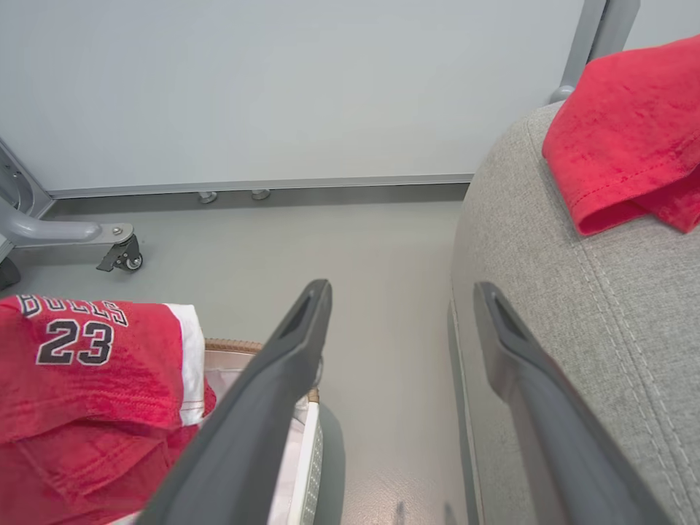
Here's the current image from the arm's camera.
Q1. The seat at pixel x=687, y=328 from the surface at x=32, y=313, distance?
(a) 50.9 cm
(b) 115.7 cm
(c) 33.7 cm
(d) 76.7 cm
A1. c

Q2. Quick one: the surface at x=62, y=54 nearer the lens than the seat at pixel x=687, y=328?
(a) No
(b) Yes
A2. a

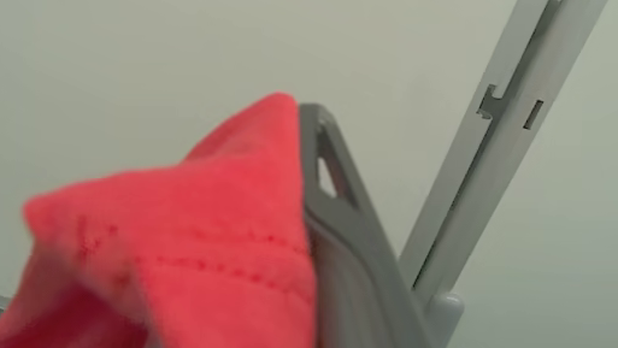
Q3. The surface at x=242, y=242 from the surface at x=436, y=299, distance?
(a) 69.5 cm
(b) 41.9 cm
(c) 25.3 cm
A3. a

Q4. Quick one: the surface at x=242, y=242 nearer the lens than the surface at x=464, y=207?
(a) Yes
(b) No
A4. a

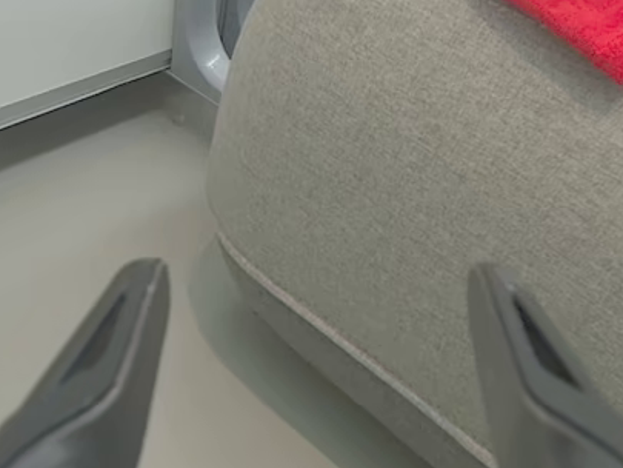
Q5. The surface at x=360, y=259 from the surface at x=616, y=317, distance?
(a) 13.3 cm
(b) 29.2 cm
(c) 63.8 cm
(d) 6.1 cm
A5. a

Q6. Quick one: the surface at x=309, y=73 nearer the lens than the surface at x=616, y=317?
(a) No
(b) Yes
A6. a

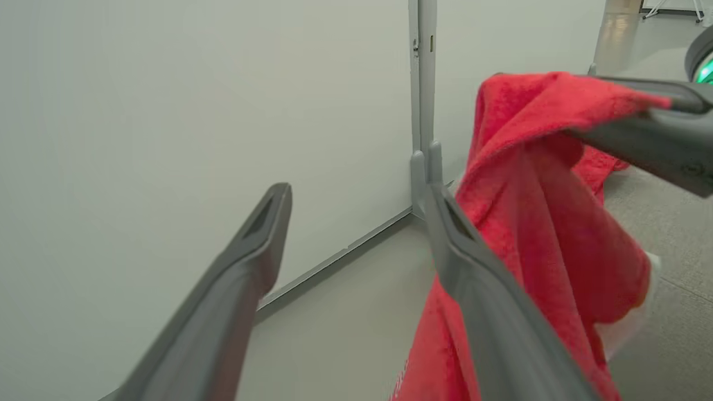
Q7. The surface at x=199, y=118 from the hanging garment at pixel x=531, y=222, distance?
(a) 80.8 cm
(b) 48.5 cm
A7. b

Q8. Quick one: the surface at x=84, y=211 nearer the lens than the hanging garment at pixel x=531, y=222?
(a) Yes
(b) No
A8. b

